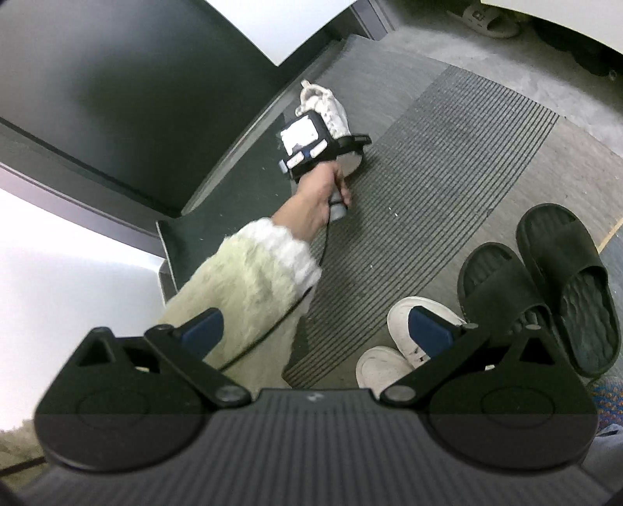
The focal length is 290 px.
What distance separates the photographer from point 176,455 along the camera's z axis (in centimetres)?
3.6

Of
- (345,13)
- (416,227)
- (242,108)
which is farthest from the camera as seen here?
(242,108)

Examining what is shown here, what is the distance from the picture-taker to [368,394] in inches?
2.25

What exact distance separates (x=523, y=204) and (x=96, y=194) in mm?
1059

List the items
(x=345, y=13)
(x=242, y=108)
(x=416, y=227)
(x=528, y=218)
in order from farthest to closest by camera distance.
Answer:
(x=242, y=108) > (x=345, y=13) > (x=416, y=227) > (x=528, y=218)

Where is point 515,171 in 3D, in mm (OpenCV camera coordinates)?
(362, -134, 423)

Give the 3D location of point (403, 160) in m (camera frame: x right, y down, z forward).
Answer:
(0.178, -0.174, 0.562)

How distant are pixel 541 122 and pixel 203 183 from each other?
1.019 metres

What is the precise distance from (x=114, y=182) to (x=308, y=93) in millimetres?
693

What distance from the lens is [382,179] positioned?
576 mm

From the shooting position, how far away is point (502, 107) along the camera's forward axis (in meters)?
0.462

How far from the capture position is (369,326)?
1.632 ft

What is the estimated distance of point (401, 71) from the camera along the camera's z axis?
0.639m

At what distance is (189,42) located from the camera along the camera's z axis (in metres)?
0.636

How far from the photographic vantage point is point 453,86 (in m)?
0.543

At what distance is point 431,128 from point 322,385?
57.0cm

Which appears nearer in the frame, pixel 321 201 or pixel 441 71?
pixel 321 201

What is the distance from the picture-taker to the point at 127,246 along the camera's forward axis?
2.401 ft

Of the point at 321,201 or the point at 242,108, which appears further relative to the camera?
the point at 242,108

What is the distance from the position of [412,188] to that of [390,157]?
0.311ft

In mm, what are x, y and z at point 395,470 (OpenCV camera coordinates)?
(13, 37, 35)

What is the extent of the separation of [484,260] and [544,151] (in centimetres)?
26.1
